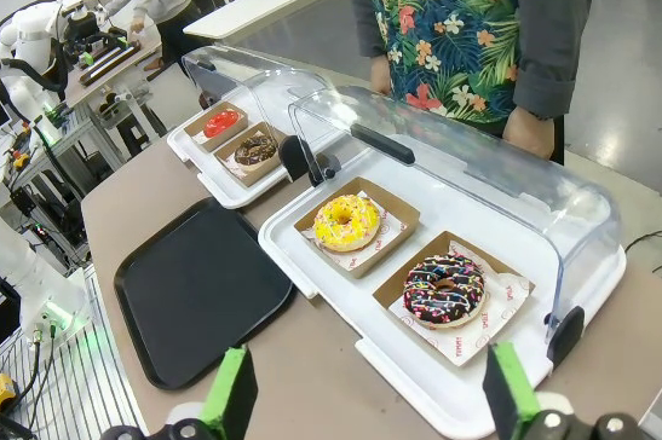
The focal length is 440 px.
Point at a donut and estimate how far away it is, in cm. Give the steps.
Position in the image: (444, 284)
Opposite edges: (404, 290), (484, 290)
Size in pixels = 484 - 404 = 80 px
Actual size ≈ 9.0 cm
Depth = focal length × actual size / size in pixels = 440 × 9.0 / 80 = 49.5 cm
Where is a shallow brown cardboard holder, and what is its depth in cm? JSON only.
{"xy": [391, 202], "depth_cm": 61.8}
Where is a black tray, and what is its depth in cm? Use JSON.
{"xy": [200, 287], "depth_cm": 65.3}
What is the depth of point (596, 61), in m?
2.259
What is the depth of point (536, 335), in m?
0.437
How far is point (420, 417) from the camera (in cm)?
41.8
